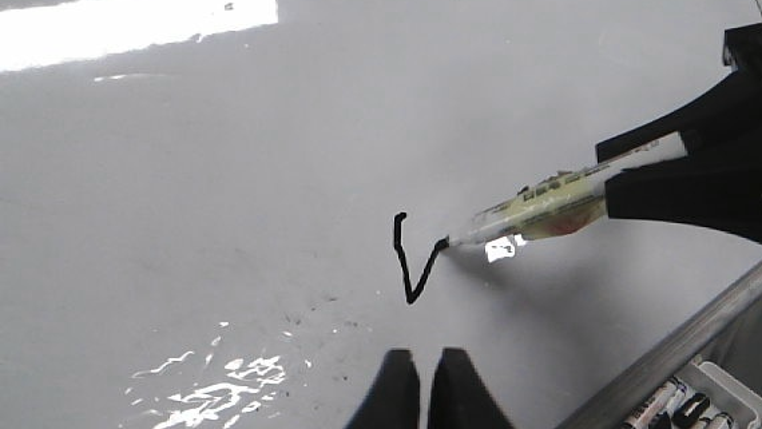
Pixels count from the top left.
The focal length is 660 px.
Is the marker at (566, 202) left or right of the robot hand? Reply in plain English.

In the photo, the marker at (566, 202) is found to the right of the gripper.

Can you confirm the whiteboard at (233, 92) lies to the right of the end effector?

No

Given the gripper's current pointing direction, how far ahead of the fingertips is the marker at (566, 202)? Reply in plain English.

The approach-axis offset between the TCP and the marker at (566, 202) is 178 mm.

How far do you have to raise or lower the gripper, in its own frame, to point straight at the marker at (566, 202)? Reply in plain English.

For the arm to point straight at the marker at (566, 202), its up/down shift in the gripper frame is 28 mm down.

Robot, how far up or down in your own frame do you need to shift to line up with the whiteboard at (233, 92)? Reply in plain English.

In gripper coordinates, the vertical delta from the gripper's pointing axis to the whiteboard at (233, 92) is 20 mm up.

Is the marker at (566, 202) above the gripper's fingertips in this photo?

Yes.

